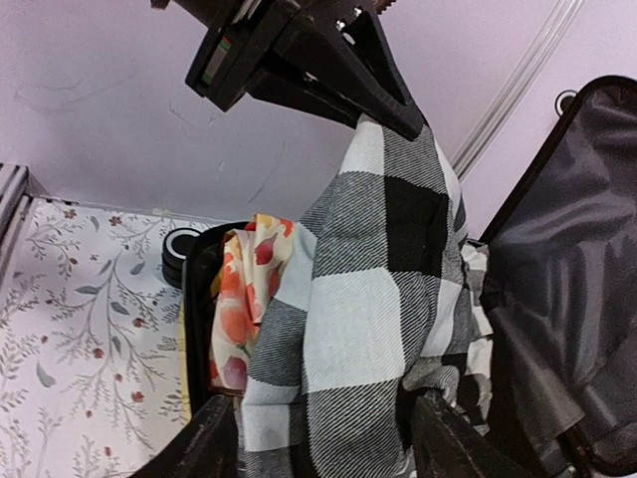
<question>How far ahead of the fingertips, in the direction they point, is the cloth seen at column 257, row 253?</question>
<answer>17.0 cm</answer>
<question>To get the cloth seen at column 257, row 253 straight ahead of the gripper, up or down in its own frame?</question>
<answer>down</answer>
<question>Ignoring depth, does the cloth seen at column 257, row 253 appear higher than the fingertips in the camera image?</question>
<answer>yes</answer>
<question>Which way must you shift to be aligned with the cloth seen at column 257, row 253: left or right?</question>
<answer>left</answer>
